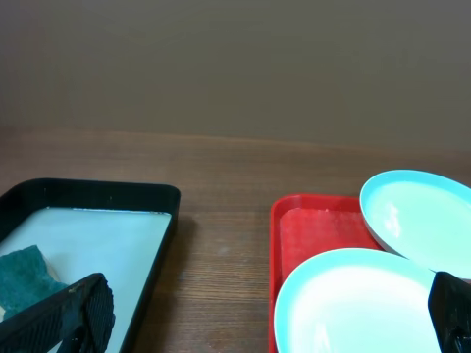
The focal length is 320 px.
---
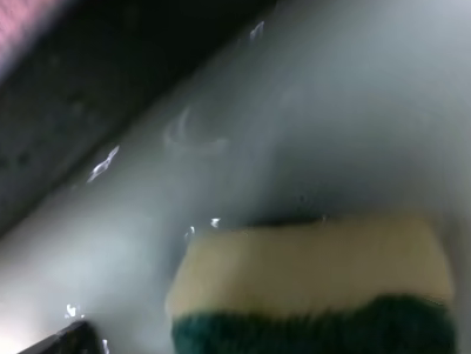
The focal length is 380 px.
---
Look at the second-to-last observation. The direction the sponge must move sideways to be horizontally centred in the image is right.
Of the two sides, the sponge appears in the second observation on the right.
